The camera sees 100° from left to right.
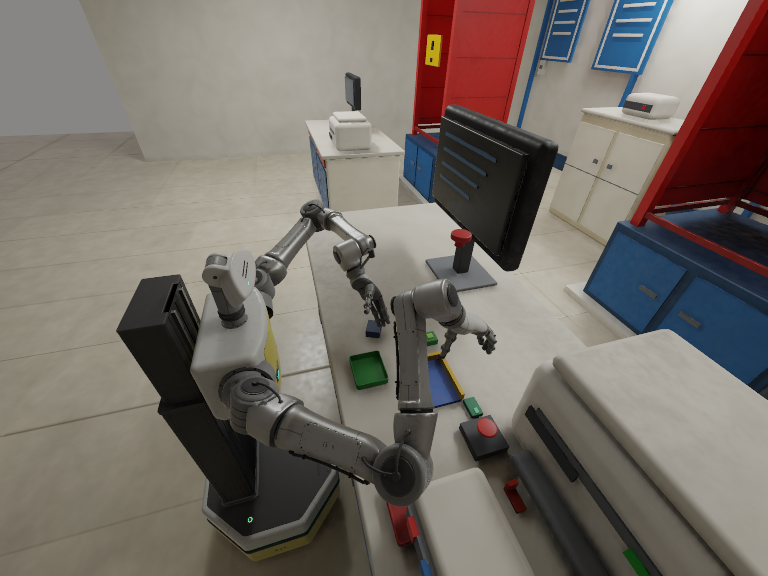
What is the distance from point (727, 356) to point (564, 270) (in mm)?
1378

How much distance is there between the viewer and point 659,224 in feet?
6.974

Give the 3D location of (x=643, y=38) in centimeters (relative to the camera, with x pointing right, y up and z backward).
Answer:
(312.1, 300.1, -390.0)

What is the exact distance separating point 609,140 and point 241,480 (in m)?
3.998

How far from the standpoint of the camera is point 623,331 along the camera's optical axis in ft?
7.703

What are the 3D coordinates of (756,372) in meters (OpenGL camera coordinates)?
(1.962, -0.445, -1.708)

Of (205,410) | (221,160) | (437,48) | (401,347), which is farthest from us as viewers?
(221,160)

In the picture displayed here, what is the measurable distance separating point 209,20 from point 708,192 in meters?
6.027

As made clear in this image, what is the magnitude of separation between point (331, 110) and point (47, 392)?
17.397 feet

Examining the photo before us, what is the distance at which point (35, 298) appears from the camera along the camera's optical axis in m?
2.577

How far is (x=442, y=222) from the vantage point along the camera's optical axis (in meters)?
2.044

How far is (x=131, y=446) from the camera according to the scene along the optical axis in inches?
66.21

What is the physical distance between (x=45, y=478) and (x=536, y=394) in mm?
2232

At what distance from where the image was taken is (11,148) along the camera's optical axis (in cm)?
569.1

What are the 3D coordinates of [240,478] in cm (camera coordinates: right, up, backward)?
(-52.3, -69.4, -118.1)

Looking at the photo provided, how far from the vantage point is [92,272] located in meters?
2.867

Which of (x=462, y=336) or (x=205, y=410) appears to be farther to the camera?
(x=462, y=336)

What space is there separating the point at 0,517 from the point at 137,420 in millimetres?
562

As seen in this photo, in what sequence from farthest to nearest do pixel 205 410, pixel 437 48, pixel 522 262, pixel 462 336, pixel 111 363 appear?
1. pixel 437 48
2. pixel 522 262
3. pixel 111 363
4. pixel 462 336
5. pixel 205 410

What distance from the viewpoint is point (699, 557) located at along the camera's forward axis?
1.649 ft

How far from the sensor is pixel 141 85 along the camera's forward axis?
4704 mm

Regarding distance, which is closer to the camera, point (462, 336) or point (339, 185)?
point (462, 336)

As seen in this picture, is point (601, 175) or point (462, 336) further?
point (601, 175)
